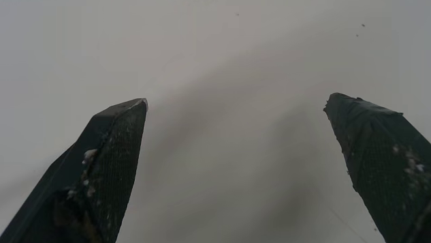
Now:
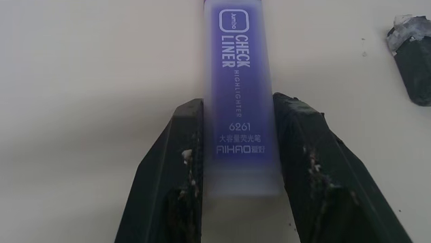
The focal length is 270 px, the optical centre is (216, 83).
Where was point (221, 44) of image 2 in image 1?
out of view
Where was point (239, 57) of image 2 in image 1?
out of view
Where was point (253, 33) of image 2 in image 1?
out of view
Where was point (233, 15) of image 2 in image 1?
out of view
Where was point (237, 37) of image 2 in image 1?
out of view
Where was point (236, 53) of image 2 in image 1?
out of view
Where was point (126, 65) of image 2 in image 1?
out of view
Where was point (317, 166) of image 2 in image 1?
on the gripper
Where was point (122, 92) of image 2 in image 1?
out of view
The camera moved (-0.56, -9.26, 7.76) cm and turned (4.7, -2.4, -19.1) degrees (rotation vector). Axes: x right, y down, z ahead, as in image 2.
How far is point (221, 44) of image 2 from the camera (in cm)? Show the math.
Match in image 1: out of view, so can't triangulate
Depth by eye ≈ 10.0 cm
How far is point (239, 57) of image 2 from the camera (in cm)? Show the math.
Match in image 1: out of view, so can't triangulate
Depth by eye ≈ 9.8 cm
